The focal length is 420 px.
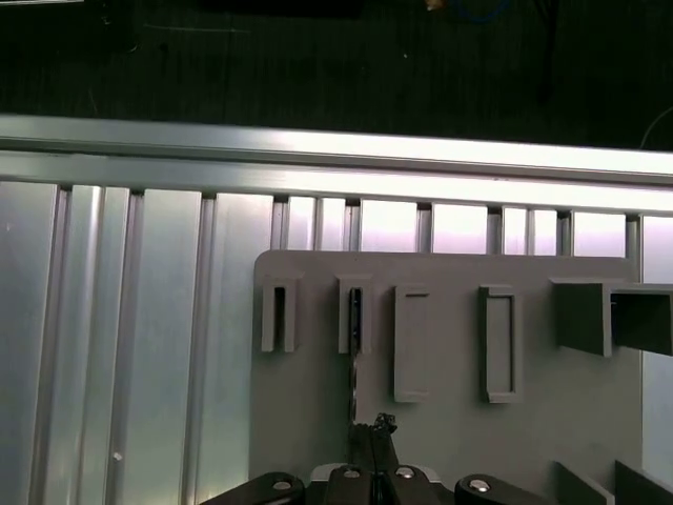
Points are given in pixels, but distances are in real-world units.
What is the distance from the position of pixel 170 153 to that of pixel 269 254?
3.11 inches

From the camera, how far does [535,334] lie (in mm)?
222

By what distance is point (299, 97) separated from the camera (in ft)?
3.330

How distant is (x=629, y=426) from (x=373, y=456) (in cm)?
17.2

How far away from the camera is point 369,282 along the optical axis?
7.89 inches

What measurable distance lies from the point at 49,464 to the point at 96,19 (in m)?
1.146

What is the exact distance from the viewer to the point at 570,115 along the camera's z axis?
3.425 ft

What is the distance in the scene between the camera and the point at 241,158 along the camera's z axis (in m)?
0.229

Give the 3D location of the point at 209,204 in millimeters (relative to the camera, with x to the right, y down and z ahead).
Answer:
(-68, -29, 227)

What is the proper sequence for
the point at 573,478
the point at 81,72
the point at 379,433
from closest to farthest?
the point at 379,433, the point at 573,478, the point at 81,72

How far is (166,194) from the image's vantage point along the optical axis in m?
0.224

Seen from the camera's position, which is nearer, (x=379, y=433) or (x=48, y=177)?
(x=379, y=433)

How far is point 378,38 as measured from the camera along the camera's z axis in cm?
103.3

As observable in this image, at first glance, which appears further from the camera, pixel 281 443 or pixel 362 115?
pixel 362 115

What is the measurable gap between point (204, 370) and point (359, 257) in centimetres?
10.1

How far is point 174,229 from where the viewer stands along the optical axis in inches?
8.78

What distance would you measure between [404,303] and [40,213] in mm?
198

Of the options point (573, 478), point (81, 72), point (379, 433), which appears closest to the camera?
point (379, 433)

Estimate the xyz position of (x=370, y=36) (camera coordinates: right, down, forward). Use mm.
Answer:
(89, -553, 1032)

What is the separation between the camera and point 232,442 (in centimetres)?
21.8

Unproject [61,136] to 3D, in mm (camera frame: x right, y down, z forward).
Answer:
(-147, -66, 222)

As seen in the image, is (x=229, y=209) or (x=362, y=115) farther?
(x=362, y=115)

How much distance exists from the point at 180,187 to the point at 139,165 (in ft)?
0.083
